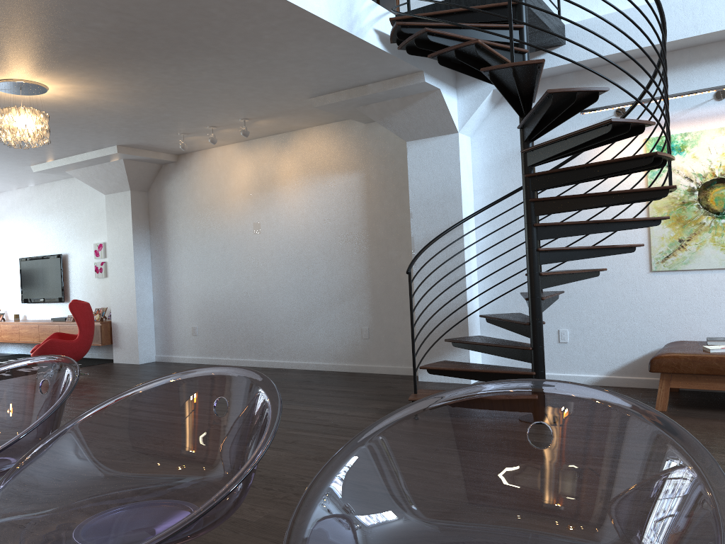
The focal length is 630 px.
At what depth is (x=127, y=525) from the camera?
3.50 feet

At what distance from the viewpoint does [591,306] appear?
5970mm

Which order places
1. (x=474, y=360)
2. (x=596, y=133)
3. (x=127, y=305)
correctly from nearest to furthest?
(x=596, y=133)
(x=474, y=360)
(x=127, y=305)

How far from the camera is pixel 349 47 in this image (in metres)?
5.04

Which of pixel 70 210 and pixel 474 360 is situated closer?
pixel 474 360

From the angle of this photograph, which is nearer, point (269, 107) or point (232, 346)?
point (269, 107)

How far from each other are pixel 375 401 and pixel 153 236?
516 centimetres

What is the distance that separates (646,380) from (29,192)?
34.0 ft

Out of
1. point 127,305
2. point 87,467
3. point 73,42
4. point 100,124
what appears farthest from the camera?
point 127,305

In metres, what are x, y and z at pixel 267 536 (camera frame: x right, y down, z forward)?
(-0.44, 1.21, 2.88)

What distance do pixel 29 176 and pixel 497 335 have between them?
315 inches

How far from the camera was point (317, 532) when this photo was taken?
827mm

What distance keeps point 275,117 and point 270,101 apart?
2.23ft

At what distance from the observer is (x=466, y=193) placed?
21.1ft

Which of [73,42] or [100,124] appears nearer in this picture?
[73,42]

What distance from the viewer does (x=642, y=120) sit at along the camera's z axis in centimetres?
390

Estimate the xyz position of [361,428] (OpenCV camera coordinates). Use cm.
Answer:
(-1, 119, 477)

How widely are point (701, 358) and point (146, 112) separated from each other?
570cm

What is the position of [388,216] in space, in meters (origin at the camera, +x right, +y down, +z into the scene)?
(0.29, -0.63, 7.16)

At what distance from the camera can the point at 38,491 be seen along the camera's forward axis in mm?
1134

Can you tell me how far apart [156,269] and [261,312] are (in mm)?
2136

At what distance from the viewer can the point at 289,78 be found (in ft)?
18.8

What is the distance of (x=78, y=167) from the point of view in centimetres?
909
